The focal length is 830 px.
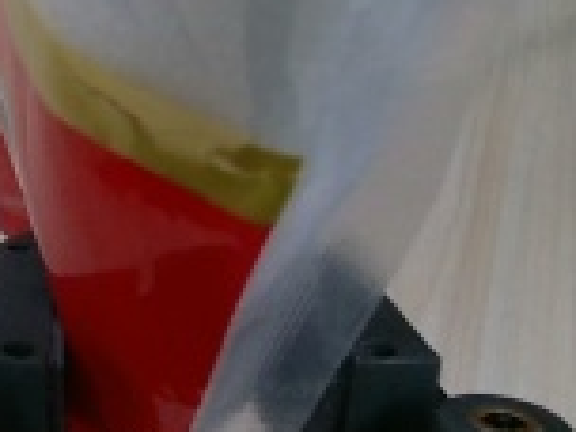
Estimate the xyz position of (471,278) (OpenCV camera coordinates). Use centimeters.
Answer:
(5.2, 1.9, 25.6)

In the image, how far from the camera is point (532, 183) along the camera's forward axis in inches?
11.39

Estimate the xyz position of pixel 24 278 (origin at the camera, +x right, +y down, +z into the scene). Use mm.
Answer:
(-31, 7, 93)

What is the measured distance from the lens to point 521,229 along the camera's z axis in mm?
275

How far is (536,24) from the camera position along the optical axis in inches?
13.60

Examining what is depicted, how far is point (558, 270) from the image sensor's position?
10.61 inches

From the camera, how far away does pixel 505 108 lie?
0.31 m

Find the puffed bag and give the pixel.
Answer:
[164, 202]

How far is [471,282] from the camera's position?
25.5 cm

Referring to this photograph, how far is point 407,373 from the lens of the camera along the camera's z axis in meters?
0.08

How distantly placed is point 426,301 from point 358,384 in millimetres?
169

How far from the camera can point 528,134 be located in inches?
11.96
